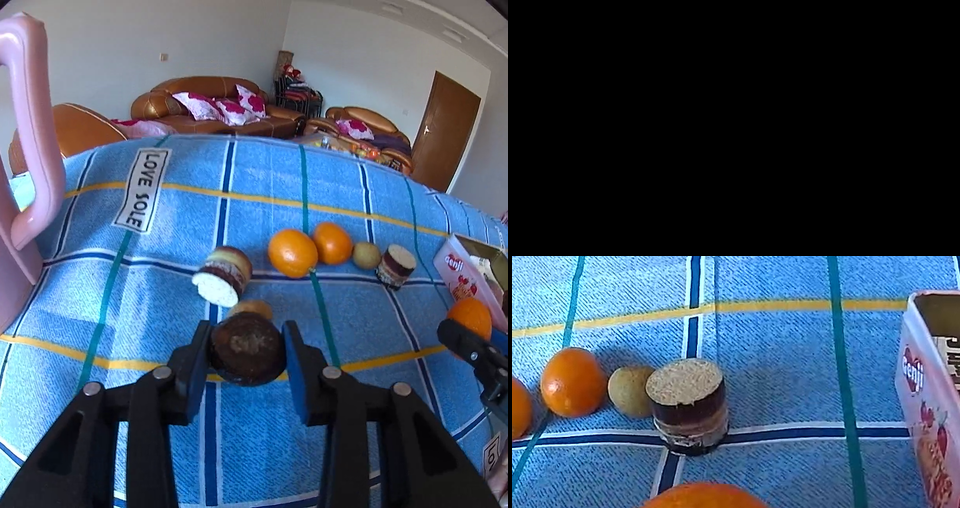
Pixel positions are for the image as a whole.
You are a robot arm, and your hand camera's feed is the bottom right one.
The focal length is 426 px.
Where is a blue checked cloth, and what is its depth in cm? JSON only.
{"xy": [750, 286], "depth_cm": 22.4}
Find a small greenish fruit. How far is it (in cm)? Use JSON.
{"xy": [630, 391], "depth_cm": 19.3}
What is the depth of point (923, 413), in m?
0.148
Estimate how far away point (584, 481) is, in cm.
18.4
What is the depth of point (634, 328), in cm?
23.7
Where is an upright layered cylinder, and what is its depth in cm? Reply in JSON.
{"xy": [691, 406], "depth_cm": 16.7}
